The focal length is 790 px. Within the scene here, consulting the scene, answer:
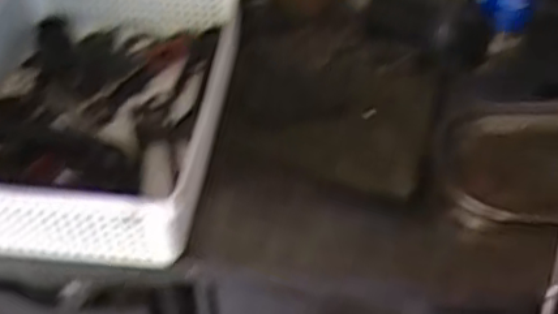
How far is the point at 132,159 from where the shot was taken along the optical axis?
0.694 meters

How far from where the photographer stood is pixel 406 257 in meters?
0.695

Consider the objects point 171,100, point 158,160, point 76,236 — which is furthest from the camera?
point 171,100

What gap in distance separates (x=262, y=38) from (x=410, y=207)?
0.265 meters

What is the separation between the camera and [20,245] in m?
0.632

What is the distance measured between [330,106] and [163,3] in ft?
0.694

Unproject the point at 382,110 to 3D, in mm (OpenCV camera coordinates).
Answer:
(105, -48, 803)

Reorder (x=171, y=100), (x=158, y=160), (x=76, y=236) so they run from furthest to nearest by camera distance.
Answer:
(x=171, y=100) → (x=158, y=160) → (x=76, y=236)

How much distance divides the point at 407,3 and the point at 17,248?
0.473m

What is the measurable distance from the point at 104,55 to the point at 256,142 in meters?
0.208

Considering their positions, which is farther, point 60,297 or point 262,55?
point 262,55

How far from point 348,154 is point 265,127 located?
8.8cm

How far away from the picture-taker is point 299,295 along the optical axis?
2.293 ft

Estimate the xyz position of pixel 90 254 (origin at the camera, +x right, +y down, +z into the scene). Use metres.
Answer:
(-0.151, 0.079, 0.630)

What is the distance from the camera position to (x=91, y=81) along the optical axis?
84.2 centimetres

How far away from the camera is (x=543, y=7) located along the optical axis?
0.849m

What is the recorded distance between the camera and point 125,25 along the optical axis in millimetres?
844

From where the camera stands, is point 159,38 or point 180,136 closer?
point 180,136

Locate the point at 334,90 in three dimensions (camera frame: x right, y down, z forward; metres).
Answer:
(0.057, -0.068, 0.810)

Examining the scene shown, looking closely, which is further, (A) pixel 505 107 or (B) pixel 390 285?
(A) pixel 505 107

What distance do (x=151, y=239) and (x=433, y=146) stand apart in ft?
1.028

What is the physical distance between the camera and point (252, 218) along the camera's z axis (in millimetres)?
699

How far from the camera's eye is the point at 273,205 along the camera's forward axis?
28.01 inches
